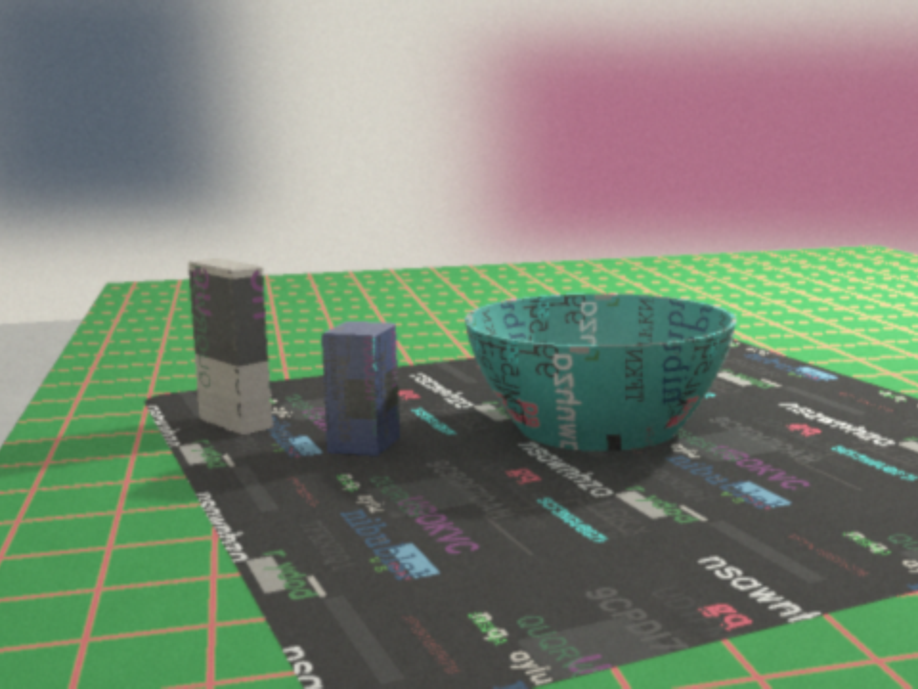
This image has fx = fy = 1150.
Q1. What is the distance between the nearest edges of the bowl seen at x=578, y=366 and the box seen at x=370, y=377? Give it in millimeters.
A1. 35

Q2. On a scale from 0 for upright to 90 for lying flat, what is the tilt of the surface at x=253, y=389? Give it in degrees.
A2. 0

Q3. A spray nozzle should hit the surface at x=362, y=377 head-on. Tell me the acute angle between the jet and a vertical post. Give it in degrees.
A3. 90

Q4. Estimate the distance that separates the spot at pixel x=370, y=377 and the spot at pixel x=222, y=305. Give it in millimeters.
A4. 94

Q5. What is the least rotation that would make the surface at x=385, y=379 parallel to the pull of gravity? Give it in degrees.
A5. 0

